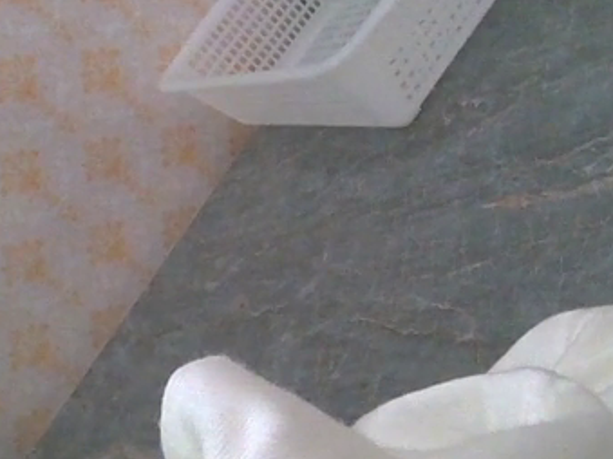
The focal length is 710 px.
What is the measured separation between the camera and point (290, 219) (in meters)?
0.626

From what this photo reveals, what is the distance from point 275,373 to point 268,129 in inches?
13.42

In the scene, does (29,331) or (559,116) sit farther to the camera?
(29,331)

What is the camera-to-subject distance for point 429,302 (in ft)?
1.496

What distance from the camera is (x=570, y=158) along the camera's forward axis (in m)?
0.462

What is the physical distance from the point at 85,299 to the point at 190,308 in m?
0.191

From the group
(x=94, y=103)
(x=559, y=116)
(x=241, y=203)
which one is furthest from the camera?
(x=94, y=103)

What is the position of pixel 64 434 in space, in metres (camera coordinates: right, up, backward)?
(-0.229, -0.194, -0.638)

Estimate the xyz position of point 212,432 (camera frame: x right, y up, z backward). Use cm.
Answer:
(-1.2, -2.5, -8.5)

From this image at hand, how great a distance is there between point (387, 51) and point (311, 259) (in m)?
0.166

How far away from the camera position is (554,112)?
49.9cm

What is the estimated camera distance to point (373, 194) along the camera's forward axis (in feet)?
1.869

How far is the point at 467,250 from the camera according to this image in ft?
1.529

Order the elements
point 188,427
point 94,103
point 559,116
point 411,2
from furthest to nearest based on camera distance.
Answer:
1. point 94,103
2. point 411,2
3. point 559,116
4. point 188,427

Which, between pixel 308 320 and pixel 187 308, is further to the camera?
pixel 187 308

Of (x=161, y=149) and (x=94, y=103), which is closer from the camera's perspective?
(x=94, y=103)

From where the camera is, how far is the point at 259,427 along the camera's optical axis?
82 mm

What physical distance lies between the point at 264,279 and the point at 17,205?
0.989 ft

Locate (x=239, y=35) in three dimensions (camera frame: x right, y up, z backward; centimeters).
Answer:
(-7.8, 22.0, -81.5)

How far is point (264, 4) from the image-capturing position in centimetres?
82.8

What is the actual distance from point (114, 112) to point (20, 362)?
29.2cm

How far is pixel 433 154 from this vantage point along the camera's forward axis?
555 mm

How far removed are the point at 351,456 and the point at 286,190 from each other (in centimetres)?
58.4
